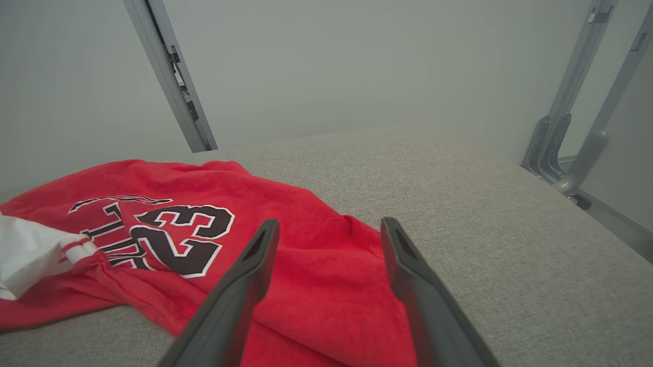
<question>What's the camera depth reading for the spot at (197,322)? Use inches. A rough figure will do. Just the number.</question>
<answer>2</answer>
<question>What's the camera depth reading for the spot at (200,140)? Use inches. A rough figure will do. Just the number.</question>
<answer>27</answer>
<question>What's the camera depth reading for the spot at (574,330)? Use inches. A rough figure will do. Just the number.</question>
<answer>6</answer>
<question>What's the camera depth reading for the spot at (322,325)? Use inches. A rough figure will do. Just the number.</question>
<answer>5</answer>
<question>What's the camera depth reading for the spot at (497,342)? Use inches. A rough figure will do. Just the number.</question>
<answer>6</answer>
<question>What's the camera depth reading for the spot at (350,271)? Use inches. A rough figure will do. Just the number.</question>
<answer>6</answer>
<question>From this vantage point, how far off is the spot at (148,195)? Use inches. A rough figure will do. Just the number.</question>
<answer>10</answer>
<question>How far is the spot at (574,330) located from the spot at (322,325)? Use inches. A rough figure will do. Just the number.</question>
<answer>6</answer>
